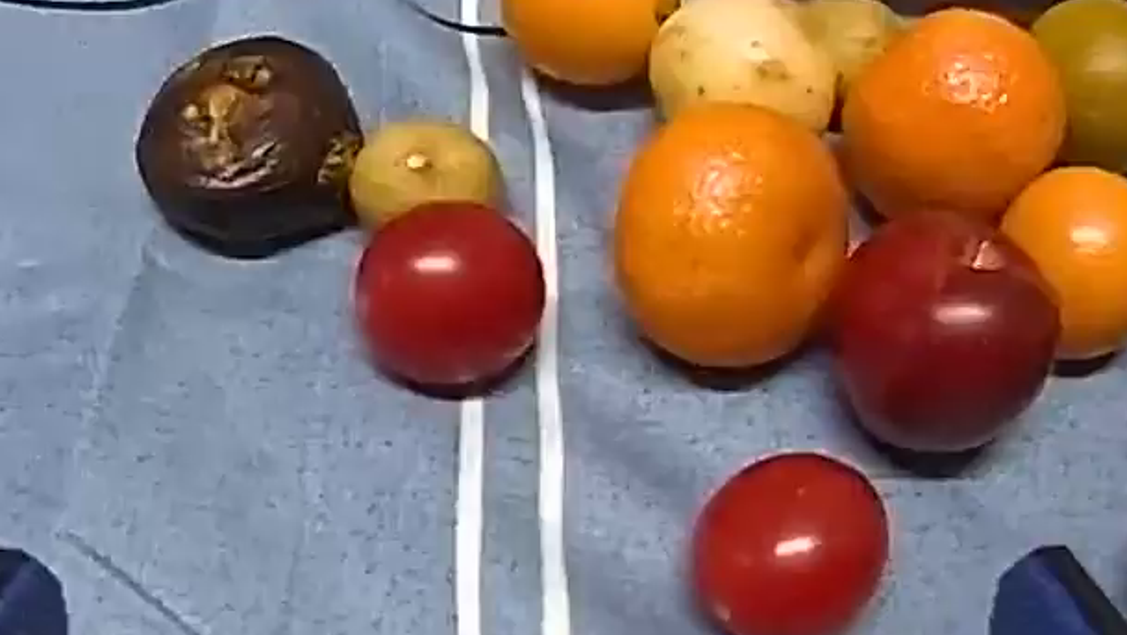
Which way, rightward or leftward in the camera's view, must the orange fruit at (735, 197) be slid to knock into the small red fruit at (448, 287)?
leftward
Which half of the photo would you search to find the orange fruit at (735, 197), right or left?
right
